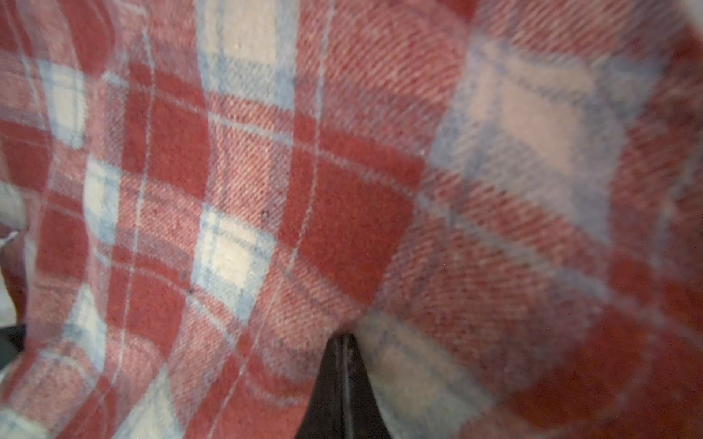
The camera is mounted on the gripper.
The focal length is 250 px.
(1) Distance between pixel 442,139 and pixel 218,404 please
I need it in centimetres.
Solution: It's about 14.0 cm.
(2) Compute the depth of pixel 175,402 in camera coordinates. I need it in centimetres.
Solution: I'd say 12.3 cm.
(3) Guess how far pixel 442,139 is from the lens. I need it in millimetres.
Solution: It's 71 mm away.
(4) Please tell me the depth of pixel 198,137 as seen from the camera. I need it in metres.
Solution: The camera is 0.105 m from pixel 198,137.
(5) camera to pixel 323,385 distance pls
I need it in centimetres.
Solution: Around 6.9 cm.
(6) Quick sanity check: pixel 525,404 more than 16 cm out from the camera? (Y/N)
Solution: N.
